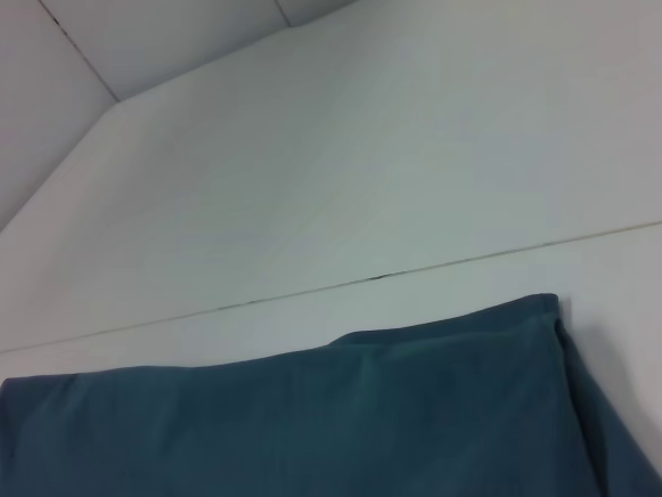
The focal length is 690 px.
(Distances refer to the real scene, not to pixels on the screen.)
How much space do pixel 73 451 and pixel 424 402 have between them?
0.28 metres

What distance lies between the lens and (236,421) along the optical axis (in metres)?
0.43

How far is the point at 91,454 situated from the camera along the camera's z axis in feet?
1.59

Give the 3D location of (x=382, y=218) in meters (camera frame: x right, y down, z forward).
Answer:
(0.039, -0.023, 0.517)

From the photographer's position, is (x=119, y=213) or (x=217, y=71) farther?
(x=217, y=71)

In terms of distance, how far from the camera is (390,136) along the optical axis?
60.8 cm

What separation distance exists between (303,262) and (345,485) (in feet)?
0.71

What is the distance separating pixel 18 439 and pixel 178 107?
594 millimetres

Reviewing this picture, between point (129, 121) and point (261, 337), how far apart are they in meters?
0.72

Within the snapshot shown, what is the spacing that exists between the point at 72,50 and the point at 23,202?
28.0cm

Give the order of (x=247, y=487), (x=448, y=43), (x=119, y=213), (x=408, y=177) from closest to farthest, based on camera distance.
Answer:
1. (x=247, y=487)
2. (x=408, y=177)
3. (x=448, y=43)
4. (x=119, y=213)

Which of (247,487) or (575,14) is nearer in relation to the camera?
(247,487)

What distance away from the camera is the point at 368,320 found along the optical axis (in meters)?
0.44

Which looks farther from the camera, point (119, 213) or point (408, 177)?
point (119, 213)

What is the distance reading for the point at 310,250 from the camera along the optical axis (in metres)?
0.54

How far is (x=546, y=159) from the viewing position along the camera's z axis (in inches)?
18.37

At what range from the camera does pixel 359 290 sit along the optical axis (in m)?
0.47

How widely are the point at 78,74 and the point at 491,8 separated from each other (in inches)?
29.93

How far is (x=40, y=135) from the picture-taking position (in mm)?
1114

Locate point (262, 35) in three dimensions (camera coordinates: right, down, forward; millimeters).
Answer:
(-103, -319, 1042)

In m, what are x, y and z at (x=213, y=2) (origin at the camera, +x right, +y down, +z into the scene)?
(-0.173, -0.362, 1.025)

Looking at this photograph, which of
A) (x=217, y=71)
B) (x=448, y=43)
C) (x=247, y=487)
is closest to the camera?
(x=247, y=487)

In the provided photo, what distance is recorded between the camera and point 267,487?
37.2 centimetres
